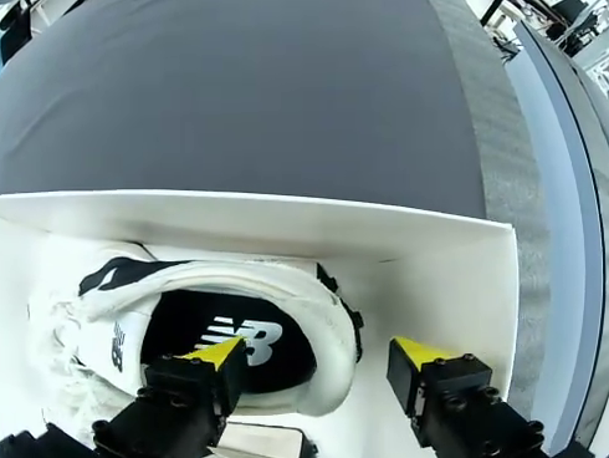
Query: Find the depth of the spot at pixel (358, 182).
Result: 0.221 metres
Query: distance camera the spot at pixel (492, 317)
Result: 0.071 metres
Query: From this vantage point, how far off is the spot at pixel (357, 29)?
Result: 0.268 metres
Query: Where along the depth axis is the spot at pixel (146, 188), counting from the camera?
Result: 0.213 metres
